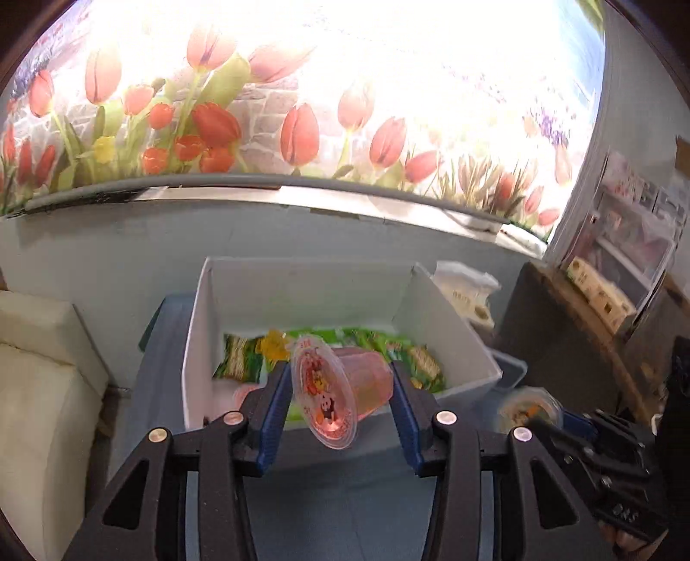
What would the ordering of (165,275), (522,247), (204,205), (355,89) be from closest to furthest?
(355,89)
(204,205)
(165,275)
(522,247)

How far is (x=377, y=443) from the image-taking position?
243 mm

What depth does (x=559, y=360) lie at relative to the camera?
35.54 inches

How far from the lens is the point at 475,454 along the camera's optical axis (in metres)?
0.06

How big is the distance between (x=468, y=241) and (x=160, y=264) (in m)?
0.67

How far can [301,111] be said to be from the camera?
0.32m

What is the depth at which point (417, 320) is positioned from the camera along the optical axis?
0.38m

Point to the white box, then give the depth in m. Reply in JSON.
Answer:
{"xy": [452, 332], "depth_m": 0.307}

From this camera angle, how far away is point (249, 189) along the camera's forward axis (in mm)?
459

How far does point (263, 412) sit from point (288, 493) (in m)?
0.20

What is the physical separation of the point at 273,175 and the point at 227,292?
0.20 metres

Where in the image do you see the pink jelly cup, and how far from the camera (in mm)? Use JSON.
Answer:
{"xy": [345, 384], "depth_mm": 101}

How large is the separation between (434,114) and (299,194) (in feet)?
0.97

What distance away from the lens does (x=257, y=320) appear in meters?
0.35

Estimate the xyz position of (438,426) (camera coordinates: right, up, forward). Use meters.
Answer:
(0.033, -0.043, 0.077)

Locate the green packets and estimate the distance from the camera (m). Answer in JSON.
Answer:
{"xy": [388, 341], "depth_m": 0.352}

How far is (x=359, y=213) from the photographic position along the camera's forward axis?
0.47 meters

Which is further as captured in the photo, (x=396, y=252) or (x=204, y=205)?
(x=396, y=252)

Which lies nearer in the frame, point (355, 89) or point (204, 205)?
point (355, 89)

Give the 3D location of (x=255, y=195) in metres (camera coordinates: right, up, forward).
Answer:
(-0.153, 0.186, 0.438)
